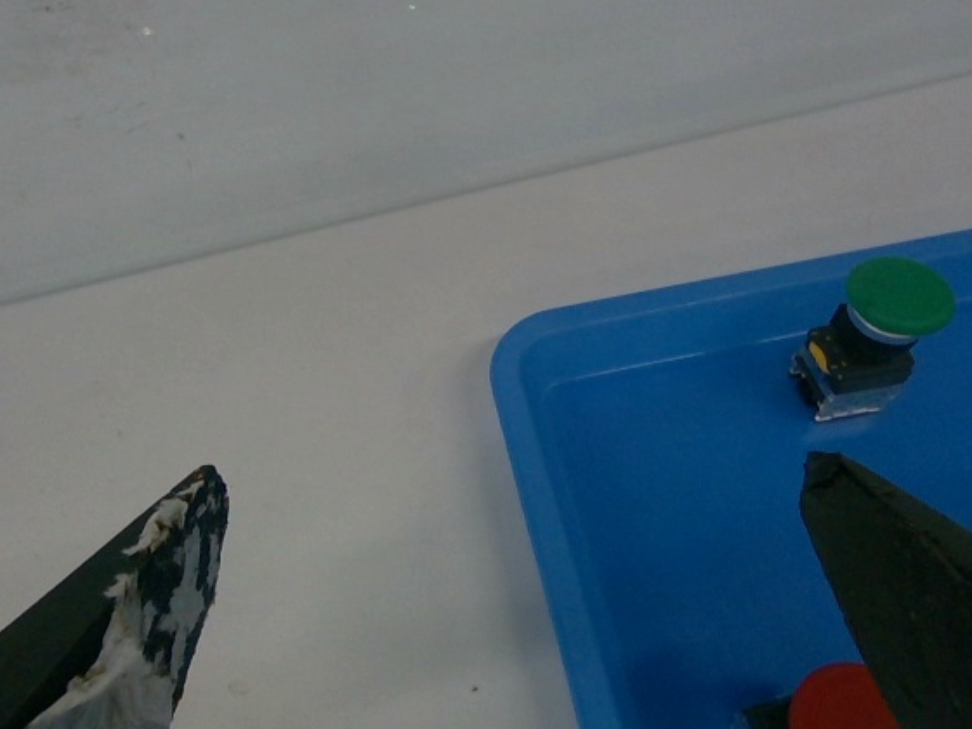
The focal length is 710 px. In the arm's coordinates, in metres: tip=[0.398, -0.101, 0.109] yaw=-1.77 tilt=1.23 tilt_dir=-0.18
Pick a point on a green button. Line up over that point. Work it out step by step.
Green button: pixel (898, 297)
Spot straight below the gripper: below the picture
Error right in the picture ≈ 0.151 m
Error up in the picture ≈ 0.133 m
Picture right, in the arm's axes = (cos(yaw), sin(yaw)) = (cos(-1.77), sin(-1.77)) = (-0.198, -0.980)
Picture up, in the arm's axes = (-sin(yaw), cos(yaw)) = (0.980, -0.198)
Move = error right × picture right + error up × picture up = 0.151 × (-0.198, -0.980) + 0.133 × (0.980, -0.198) = (0.100, -0.174) m
New position = tip + move = (0.398, -0.101) + (0.100, -0.174) = (0.498, -0.275) m
Length of the move = √(0.100² + (-0.174)²) = 0.201 m
Already lined up (within 0.02 m)? 0.201 ≥ 0.02, so no
